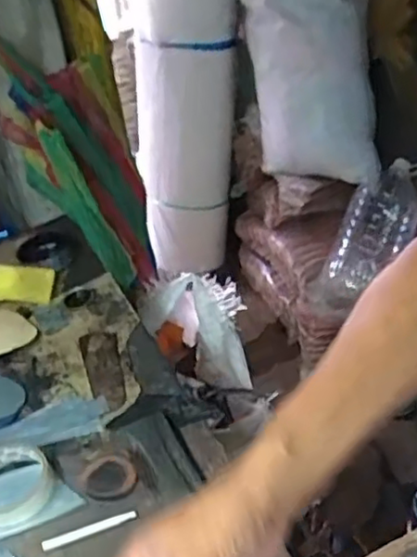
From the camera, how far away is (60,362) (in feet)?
2.714

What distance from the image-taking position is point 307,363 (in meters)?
1.726

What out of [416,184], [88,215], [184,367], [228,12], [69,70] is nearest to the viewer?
[88,215]

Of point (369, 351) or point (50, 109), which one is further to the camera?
point (50, 109)

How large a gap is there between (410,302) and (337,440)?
0.110 m

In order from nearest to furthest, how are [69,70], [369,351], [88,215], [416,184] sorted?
1. [369,351]
2. [88,215]
3. [69,70]
4. [416,184]

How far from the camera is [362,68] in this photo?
1781 mm

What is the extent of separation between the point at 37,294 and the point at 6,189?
44.2 centimetres

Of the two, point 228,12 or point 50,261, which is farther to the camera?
point 228,12

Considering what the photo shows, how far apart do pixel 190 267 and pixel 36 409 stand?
4.663 ft

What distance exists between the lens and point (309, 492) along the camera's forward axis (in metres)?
0.406

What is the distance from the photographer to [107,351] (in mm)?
825

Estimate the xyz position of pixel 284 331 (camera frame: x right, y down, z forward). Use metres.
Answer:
(0.233, 0.162, 1.941)

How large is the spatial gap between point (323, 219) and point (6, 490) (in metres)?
1.465

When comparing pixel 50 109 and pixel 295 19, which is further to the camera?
pixel 295 19

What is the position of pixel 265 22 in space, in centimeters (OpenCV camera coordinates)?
(15.2, -65.5, 174.4)

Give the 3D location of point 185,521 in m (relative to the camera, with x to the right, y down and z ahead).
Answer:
(-0.014, 0.142, 0.368)

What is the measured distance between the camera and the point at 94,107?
1061mm

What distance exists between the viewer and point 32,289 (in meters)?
0.922

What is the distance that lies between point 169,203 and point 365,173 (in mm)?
693

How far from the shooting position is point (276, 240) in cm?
199.7

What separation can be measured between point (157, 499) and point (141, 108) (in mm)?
1635

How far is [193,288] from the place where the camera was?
1.077 metres
